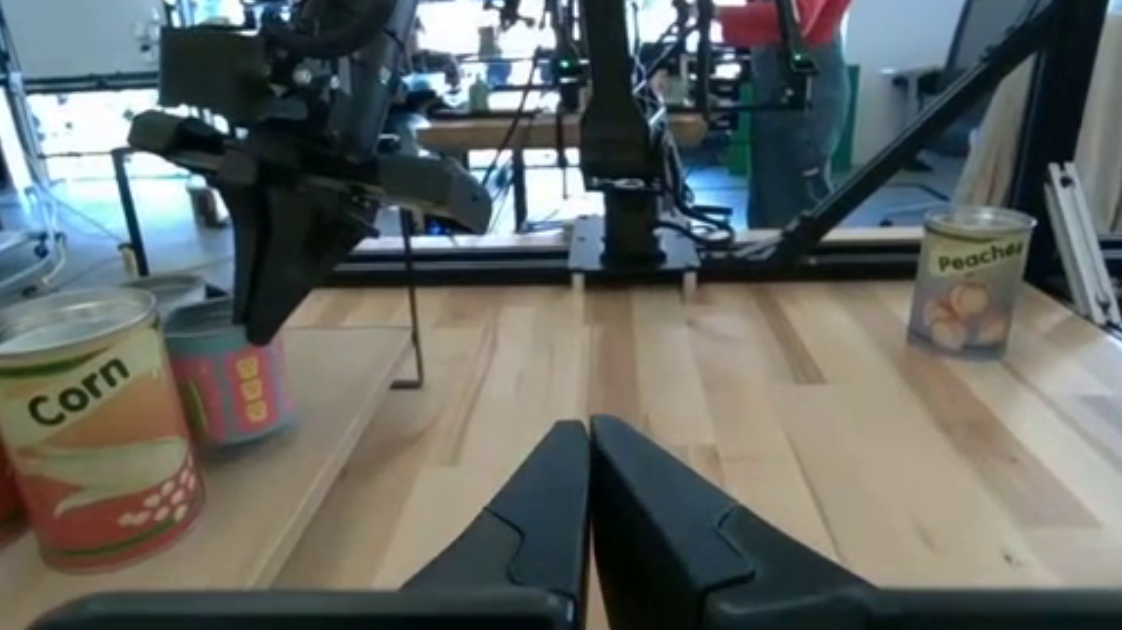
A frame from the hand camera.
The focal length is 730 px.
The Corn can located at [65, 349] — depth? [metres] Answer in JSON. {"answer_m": 0.261}
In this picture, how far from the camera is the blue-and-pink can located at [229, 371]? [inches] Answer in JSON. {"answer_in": 13.6}
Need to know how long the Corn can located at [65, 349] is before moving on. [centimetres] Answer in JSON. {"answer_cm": 11.4}
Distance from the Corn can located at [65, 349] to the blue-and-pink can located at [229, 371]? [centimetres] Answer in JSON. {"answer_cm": 9.0}
